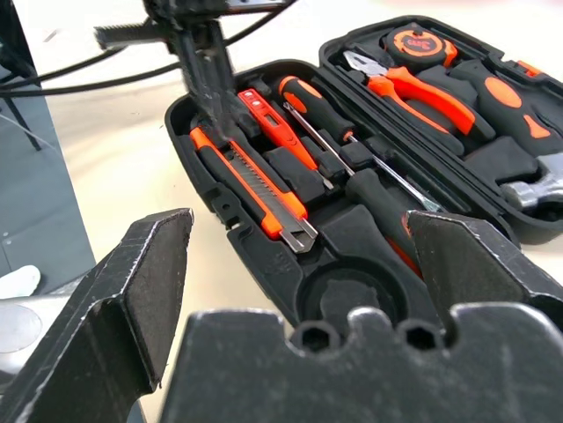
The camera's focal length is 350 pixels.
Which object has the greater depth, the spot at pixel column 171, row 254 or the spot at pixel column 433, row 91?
spot at pixel column 433, row 91
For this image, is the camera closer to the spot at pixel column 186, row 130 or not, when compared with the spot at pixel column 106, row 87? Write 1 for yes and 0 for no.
1
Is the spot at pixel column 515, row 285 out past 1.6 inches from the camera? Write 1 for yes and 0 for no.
1
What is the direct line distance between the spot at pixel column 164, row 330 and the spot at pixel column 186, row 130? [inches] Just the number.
9.0
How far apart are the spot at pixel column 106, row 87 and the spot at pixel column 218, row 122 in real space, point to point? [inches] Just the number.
6.6
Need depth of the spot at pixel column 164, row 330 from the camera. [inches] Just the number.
2.9
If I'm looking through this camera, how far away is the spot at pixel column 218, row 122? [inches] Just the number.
9.7
